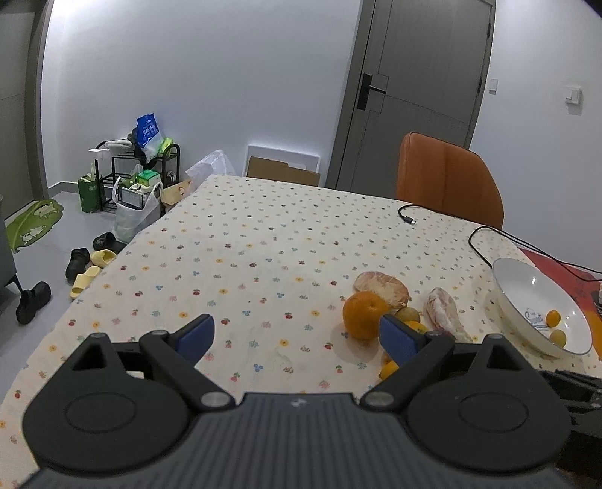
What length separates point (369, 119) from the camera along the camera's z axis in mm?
1490

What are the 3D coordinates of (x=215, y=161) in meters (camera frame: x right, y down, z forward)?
(-0.473, -0.511, 1.489)

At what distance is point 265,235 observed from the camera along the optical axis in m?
0.356

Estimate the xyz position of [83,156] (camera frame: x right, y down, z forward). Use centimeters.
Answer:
(-171.4, -76.5, 165.6)

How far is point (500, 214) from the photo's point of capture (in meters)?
0.708

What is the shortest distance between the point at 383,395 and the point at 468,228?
0.582 metres

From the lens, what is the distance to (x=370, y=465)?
1.53 inches

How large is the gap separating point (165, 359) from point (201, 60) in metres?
1.832

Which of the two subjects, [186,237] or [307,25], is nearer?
[186,237]

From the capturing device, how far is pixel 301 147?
161.5cm

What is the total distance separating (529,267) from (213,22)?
6.188ft

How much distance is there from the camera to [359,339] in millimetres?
231

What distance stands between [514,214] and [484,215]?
1.924 ft

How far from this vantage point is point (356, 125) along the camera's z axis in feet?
4.978

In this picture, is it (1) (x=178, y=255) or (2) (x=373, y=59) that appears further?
(2) (x=373, y=59)

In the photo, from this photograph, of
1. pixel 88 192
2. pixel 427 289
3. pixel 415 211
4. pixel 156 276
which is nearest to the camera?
pixel 156 276

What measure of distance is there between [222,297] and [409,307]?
17.1cm

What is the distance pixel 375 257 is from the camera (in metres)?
0.355

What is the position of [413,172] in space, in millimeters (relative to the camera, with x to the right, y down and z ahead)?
(269, -185, 598)

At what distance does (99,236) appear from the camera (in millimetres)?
1368

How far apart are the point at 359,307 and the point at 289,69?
1.598 m

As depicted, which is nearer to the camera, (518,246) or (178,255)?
(178,255)

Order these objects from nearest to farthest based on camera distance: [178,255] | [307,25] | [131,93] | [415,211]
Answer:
[178,255] → [415,211] → [307,25] → [131,93]
